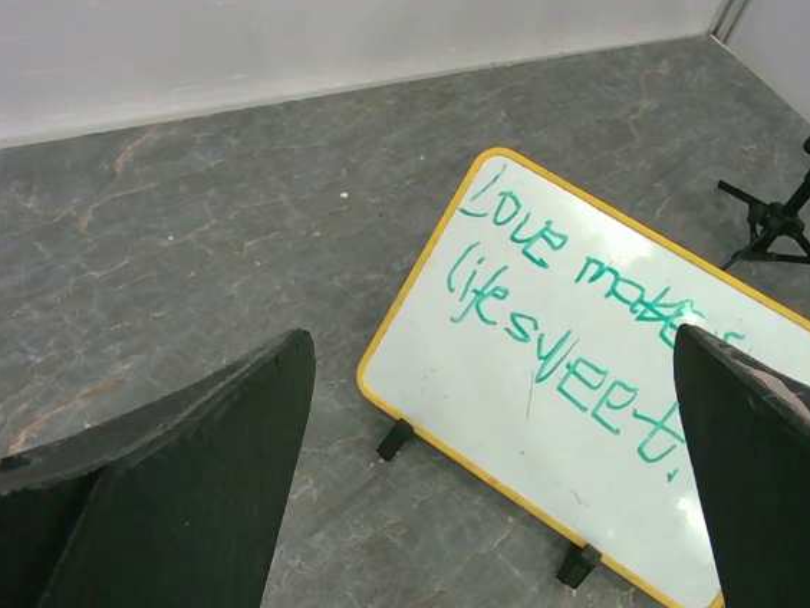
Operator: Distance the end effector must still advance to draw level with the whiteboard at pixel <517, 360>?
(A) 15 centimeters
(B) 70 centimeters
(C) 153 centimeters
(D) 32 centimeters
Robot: (A) 15 centimeters
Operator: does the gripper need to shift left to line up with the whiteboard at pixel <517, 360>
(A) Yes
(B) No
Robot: (B) No
